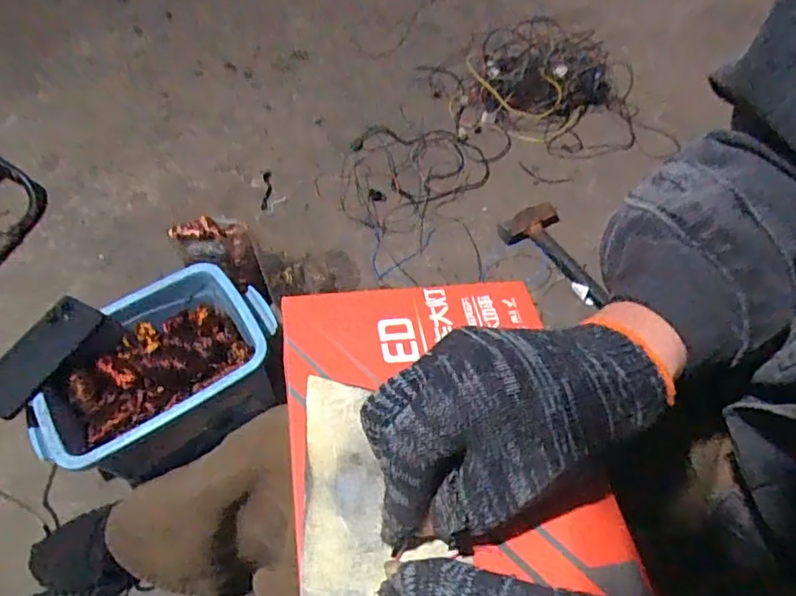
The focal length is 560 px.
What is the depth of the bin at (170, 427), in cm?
74.1
